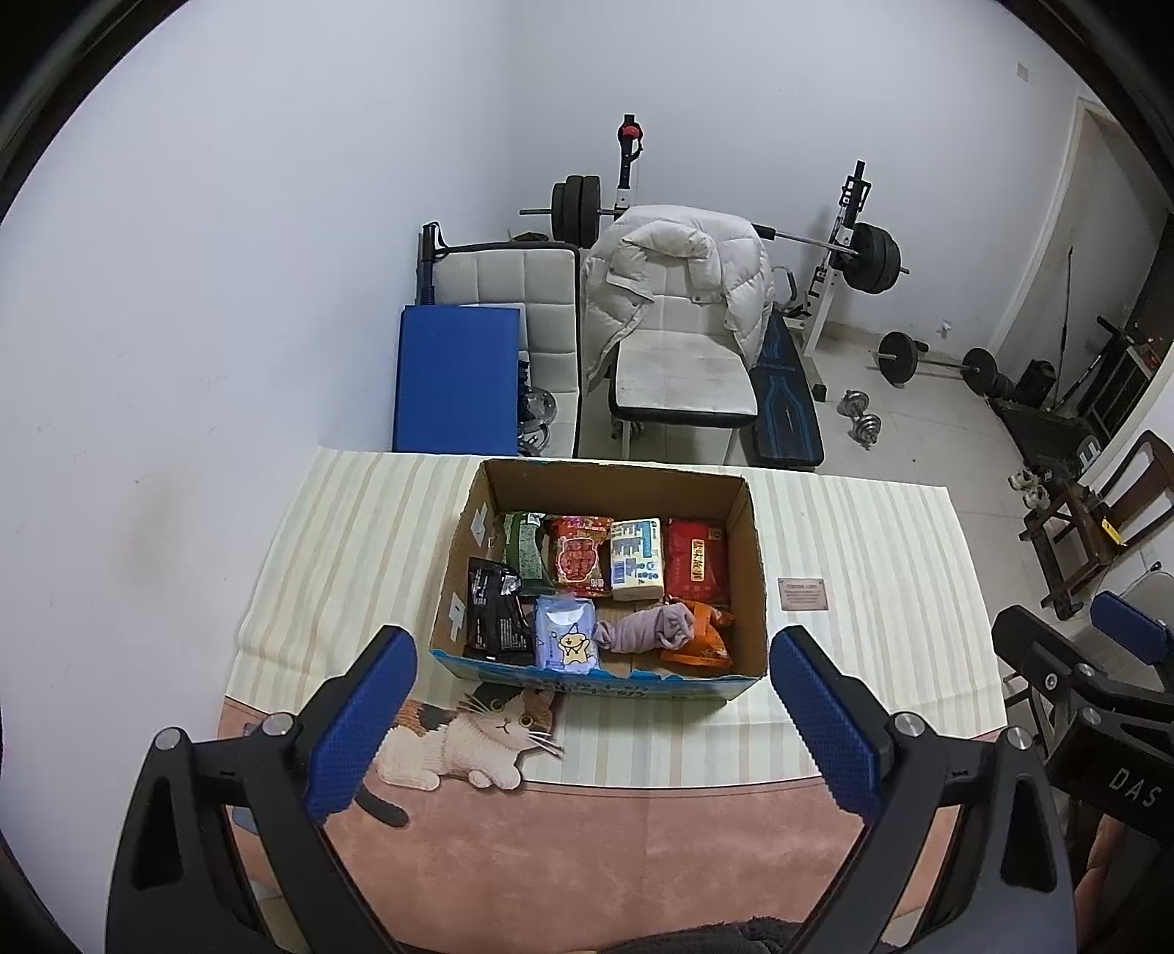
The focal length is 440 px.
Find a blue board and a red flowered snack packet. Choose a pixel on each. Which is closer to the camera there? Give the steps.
Blue board: at (458, 352), depth: about 102.3 cm
Red flowered snack packet: at (580, 538), depth: about 57.4 cm
Compare the depths: 57.4 < 102.3
Closer to the camera: red flowered snack packet
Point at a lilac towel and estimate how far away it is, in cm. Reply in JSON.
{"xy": [654, 627], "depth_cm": 47.4}
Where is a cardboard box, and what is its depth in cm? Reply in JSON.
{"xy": [621, 492], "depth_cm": 57.8}
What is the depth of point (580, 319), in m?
1.17
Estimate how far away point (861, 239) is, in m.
1.42
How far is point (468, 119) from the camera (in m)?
1.04
